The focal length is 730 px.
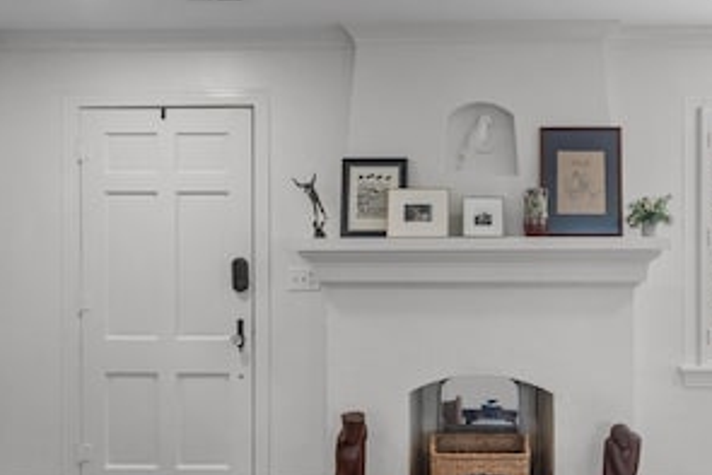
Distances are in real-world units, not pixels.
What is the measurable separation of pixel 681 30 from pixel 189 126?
2604 mm

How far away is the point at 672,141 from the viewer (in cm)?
353

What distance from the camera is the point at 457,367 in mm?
3592

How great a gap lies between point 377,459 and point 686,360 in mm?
1631

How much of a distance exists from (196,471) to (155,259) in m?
1.13

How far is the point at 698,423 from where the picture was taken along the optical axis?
11.6 ft

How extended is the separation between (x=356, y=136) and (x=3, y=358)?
7.18 ft

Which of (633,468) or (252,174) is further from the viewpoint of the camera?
(252,174)

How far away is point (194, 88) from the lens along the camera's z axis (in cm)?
400

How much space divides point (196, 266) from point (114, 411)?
2.85 ft

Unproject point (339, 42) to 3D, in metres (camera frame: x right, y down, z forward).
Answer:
(-0.07, -1.02, 3.84)

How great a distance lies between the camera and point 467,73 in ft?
11.8

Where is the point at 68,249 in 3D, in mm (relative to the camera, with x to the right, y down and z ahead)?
(-1458, 52, 4128)

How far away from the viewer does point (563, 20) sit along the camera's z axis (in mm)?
3412

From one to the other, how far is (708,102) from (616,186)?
2.21ft

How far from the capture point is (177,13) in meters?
3.61

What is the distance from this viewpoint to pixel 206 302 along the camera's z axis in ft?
13.2

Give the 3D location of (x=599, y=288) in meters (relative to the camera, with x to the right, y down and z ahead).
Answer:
(1.19, 0.25, 3.44)

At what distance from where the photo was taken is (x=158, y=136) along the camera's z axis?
4.05 m

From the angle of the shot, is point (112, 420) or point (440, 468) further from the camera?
point (112, 420)

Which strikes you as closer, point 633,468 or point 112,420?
point 633,468
